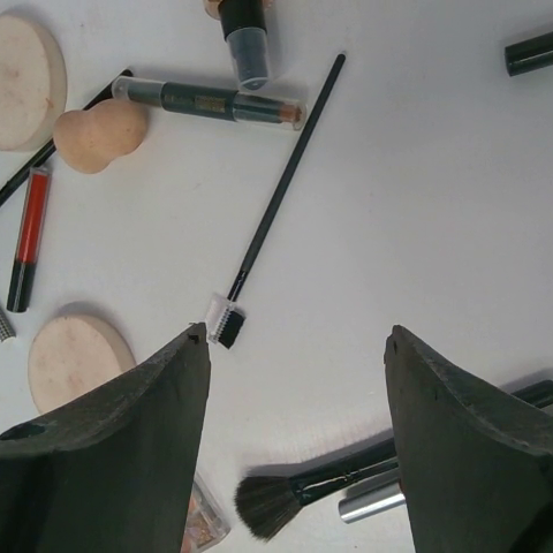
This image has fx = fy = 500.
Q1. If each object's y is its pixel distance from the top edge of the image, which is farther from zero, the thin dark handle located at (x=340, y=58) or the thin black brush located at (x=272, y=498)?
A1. the thin black brush

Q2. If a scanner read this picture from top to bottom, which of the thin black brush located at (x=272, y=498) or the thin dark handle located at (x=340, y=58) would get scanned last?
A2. the thin black brush

